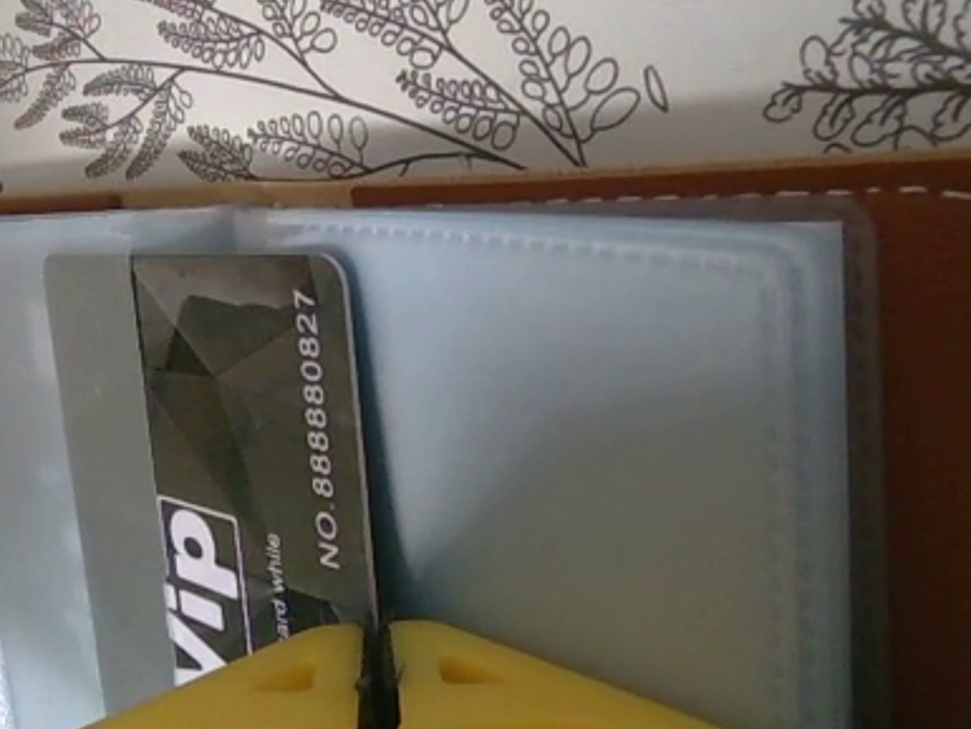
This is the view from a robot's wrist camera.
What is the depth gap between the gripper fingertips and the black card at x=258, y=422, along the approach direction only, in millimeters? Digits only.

16

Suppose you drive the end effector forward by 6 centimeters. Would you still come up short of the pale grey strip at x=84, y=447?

No

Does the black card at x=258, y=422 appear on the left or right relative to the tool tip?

left

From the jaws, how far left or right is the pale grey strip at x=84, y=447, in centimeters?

left by 3.7

